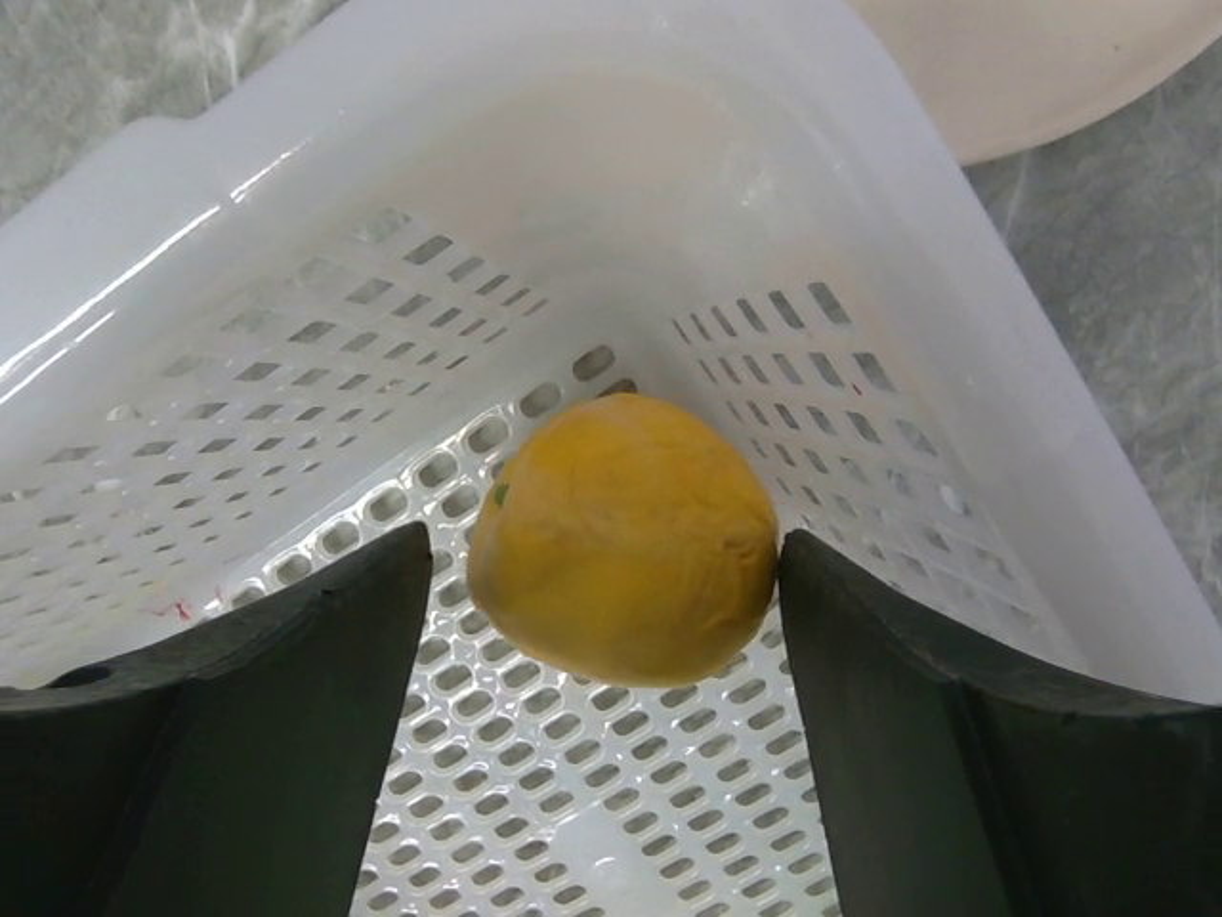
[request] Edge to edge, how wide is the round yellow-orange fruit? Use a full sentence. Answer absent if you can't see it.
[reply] The span of the round yellow-orange fruit from edge to edge is 2.2 in.
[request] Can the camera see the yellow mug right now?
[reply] no
